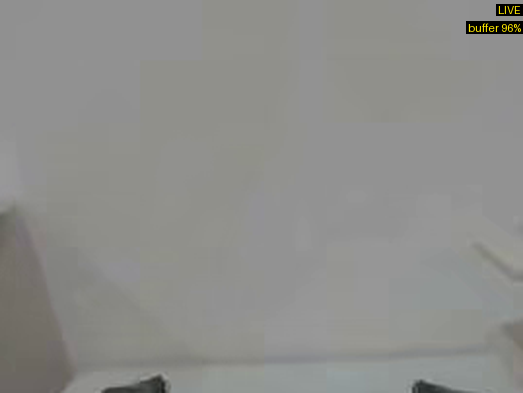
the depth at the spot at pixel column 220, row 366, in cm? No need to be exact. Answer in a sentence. The spot at pixel column 220, row 366 is at a depth of 70 centimetres.
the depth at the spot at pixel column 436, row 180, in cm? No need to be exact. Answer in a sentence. The spot at pixel column 436, row 180 sits 67 centimetres from the camera.
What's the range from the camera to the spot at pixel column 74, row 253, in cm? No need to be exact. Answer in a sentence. The spot at pixel column 74, row 253 sits 73 centimetres from the camera.
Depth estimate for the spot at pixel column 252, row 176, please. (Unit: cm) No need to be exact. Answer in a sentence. Judging by eye, the spot at pixel column 252, row 176 is 70 centimetres from the camera.
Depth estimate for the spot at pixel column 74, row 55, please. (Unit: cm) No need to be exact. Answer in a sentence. From where the picture was taken, the spot at pixel column 74, row 55 is about 71 centimetres away.
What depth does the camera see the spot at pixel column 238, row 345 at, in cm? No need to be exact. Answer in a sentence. The spot at pixel column 238, row 345 is at a depth of 71 centimetres.
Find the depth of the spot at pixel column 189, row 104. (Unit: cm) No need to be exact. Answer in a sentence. The spot at pixel column 189, row 104 has a depth from the camera of 70 centimetres.
